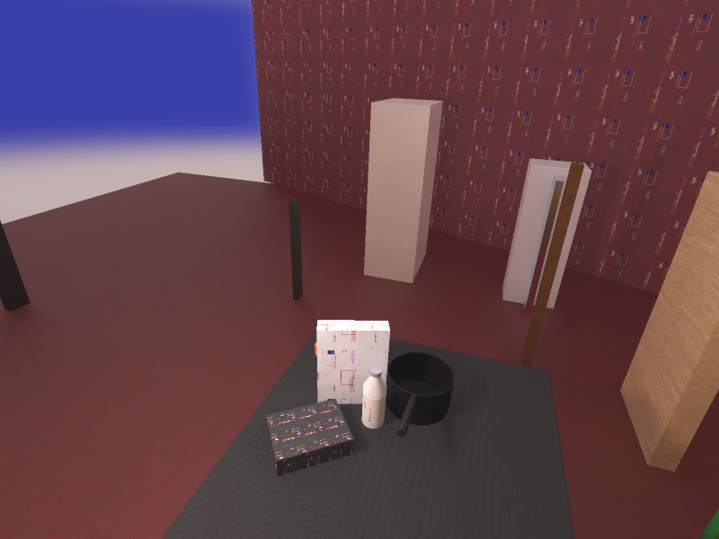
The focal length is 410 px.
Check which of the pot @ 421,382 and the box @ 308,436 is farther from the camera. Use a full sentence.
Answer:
Between the pot @ 421,382 and the box @ 308,436, the one lying at greater depth is the pot.
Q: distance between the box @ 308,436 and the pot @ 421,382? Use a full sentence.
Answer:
Measured in 3D, the distance from the box @ 308,436 to the pot @ 421,382 is 0.45 metres.
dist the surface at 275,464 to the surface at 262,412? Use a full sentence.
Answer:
The surface at 275,464 and the surface at 262,412 sit about 0.20 metres from each other.
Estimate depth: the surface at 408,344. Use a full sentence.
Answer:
The camera's distance to the surface at 408,344 comes out to 1.56 metres.
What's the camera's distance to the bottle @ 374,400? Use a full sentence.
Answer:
Looking through the camera, the bottle @ 374,400 is about 1.14 metres away.
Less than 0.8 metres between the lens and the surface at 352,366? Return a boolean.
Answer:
false
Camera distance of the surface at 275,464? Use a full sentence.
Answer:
The image puts the surface at 275,464 at a depth of 1.05 metres.
